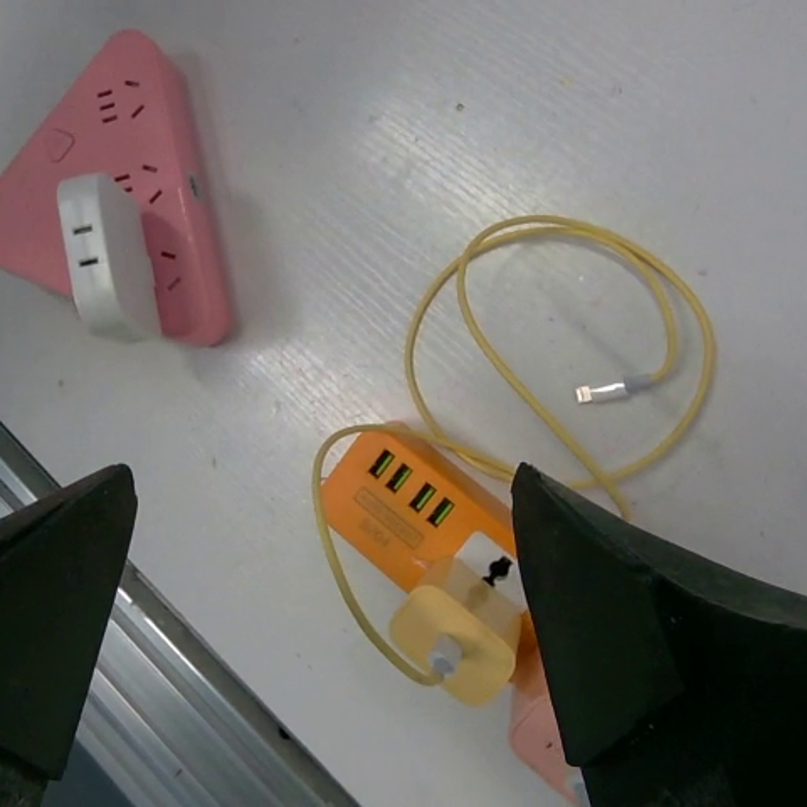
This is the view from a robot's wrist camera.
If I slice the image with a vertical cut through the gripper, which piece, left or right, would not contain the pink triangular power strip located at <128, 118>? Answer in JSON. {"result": "right"}
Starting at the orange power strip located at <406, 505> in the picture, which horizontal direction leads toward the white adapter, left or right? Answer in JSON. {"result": "left"}
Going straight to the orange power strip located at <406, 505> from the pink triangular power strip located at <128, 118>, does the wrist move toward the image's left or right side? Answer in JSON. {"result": "right"}
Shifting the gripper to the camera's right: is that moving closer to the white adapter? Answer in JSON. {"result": "no"}
